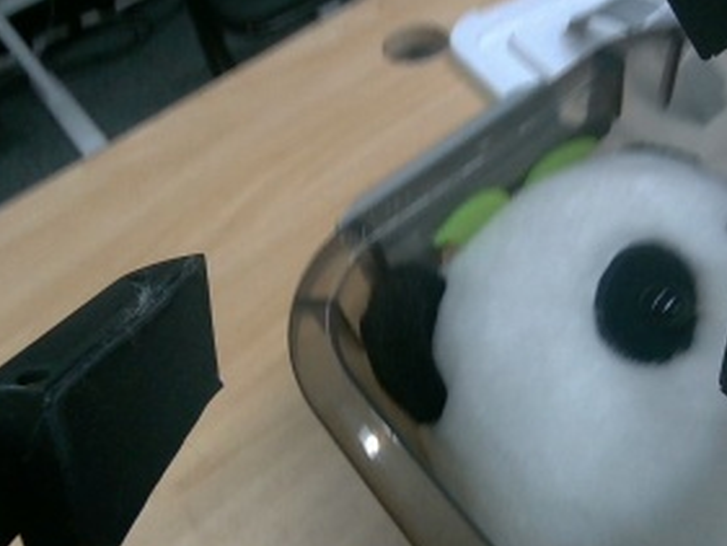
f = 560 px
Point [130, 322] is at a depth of 8 centimetres.
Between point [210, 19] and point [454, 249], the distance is 91 centimetres.
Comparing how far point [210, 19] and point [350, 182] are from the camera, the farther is point [210, 19].
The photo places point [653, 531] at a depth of 10 centimetres.
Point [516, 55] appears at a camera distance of 36 centimetres.
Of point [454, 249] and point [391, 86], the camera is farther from point [391, 86].
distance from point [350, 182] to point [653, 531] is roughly 26 centimetres
